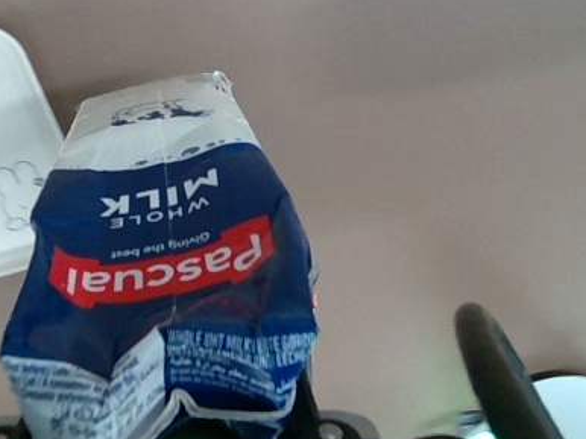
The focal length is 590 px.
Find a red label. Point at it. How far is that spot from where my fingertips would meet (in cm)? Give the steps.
Where the fingertips would meet: at (177, 379), depth: about 16.4 cm
Red label: at (88, 283), depth: about 13.1 cm
Forward = object depth - fingertip depth = 13.1 - 16.4 = -3.3 cm
Right of the fingertips: about -1.8 cm
Down from the fingertips: about -3.3 cm
Distance = sqrt(forward^2 + right^2 + down^2) = sqrt((-3.3)^2 + (-1.8)^2 + (-3.3)^2) = 5.0 cm
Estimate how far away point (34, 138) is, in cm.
49.7
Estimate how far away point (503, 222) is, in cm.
53.7
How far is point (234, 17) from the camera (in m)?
0.46
